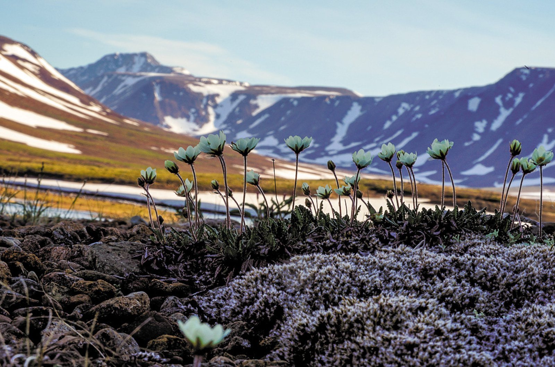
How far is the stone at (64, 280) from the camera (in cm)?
319.3
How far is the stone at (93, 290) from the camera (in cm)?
312.9
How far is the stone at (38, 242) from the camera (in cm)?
414.1
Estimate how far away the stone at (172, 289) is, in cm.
342.0
